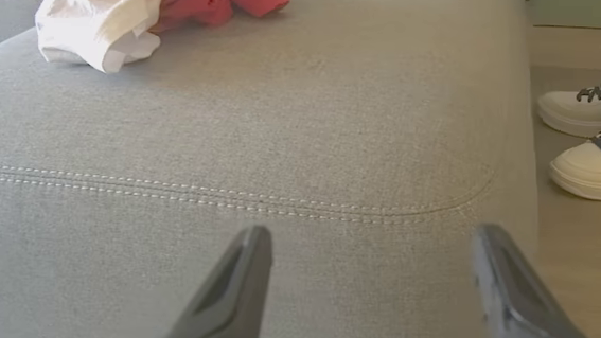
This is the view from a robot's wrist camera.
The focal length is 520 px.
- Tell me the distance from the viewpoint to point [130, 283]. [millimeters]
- about 391mm
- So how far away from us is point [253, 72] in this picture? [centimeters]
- about 42.7cm
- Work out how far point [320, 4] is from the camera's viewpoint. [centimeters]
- about 53.3cm
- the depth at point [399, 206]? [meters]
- about 0.325m
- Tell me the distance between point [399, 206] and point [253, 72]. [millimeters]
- about 173mm
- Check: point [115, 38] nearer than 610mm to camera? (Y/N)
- Y
